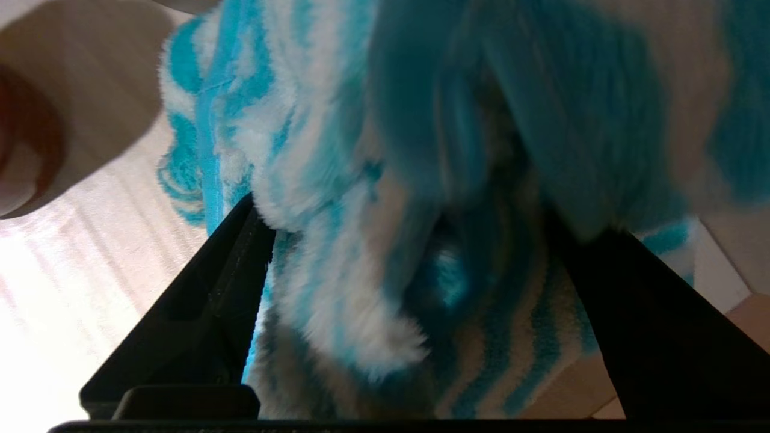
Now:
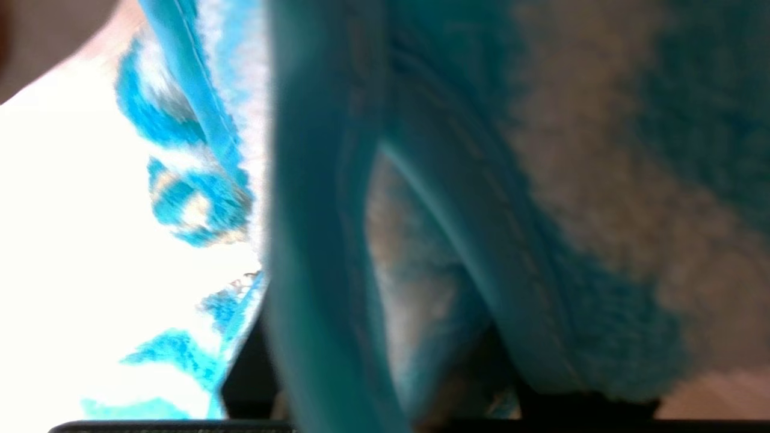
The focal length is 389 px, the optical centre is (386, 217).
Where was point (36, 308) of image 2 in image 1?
[58, 388]
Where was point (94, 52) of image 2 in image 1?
[125, 163]
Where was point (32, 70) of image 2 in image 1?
[70, 180]
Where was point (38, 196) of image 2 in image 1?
[67, 286]
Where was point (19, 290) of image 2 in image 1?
[43, 373]
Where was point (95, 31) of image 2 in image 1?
[127, 147]
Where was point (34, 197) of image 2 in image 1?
[63, 287]
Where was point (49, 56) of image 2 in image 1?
[85, 168]
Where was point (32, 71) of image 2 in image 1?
[70, 181]
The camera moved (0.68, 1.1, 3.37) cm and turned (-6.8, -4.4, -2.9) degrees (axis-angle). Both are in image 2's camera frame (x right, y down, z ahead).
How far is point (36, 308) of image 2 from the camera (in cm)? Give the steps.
Same point in image 1: (58, 388)
Lens distortion: small
With the camera's turn undone = (58, 388) rotated by (6.8, 4.4, 2.9) degrees = (111, 313)
Disparity in x = 111 - 36 = 75 px
Pixels from centre = 111 - 386 = -275 px
Depth = (focal length * move right - pixels from centre * move ahead) / disparity = (389 * 0.68 - (-275) * 3.37) / 75 = (264.52 - (-926.75)) / 75 = 1191.27 / 75 = 15.9 cm
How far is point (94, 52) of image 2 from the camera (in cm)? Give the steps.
Same point in image 1: (125, 163)
Lens distortion: small
With the camera's turn undone = (125, 163) rotated by (6.8, 4.4, 2.9) degrees = (165, 106)
Disparity in x = 165 - 94 = 71 px
Pixels from centre = 165 - 386 = -221 px
Depth = (focal length * move right - pixels from centre * move ahead) / disparity = (389 * 0.68 - (-221) * 3.37) / 71 = (264.52 - (-744.77)) / 71 = 1009.29 / 71 = 14.2 cm
